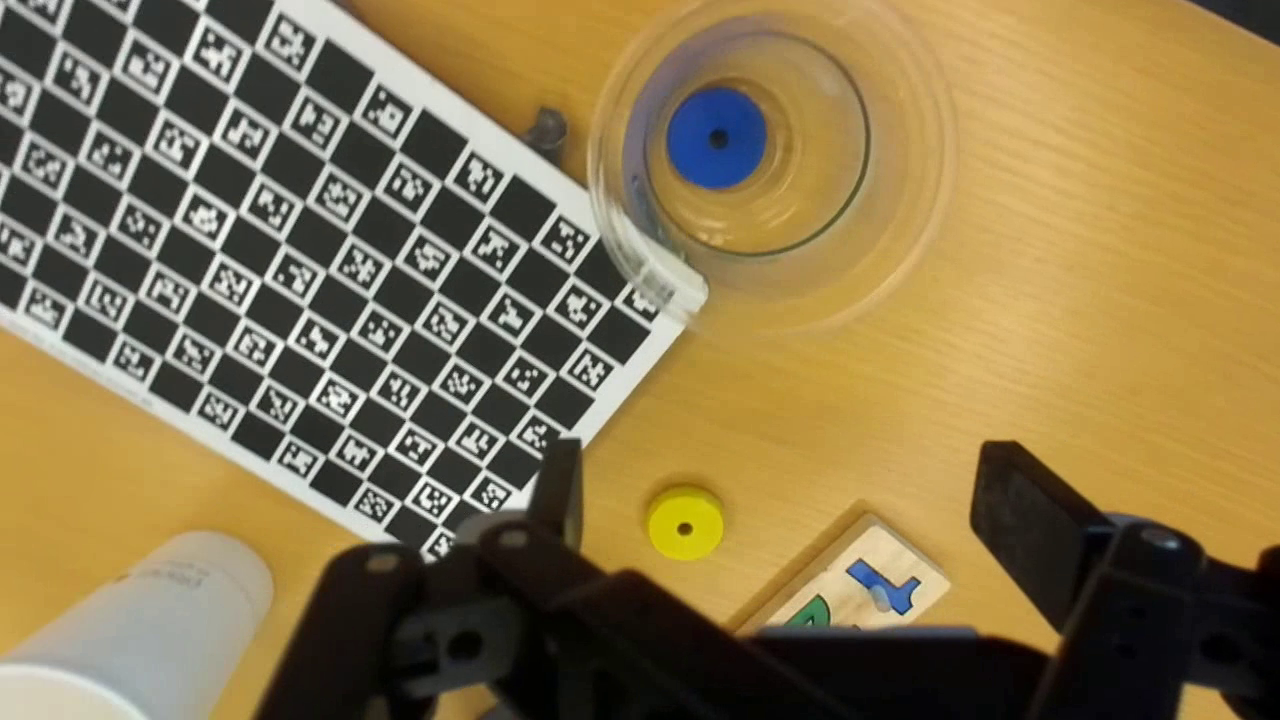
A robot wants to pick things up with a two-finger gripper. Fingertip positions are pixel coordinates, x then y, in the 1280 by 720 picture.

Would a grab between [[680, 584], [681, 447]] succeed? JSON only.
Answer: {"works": true}

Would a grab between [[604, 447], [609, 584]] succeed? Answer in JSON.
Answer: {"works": false, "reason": "misses"}

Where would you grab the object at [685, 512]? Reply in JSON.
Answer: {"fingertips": [[625, 520], [744, 516]]}

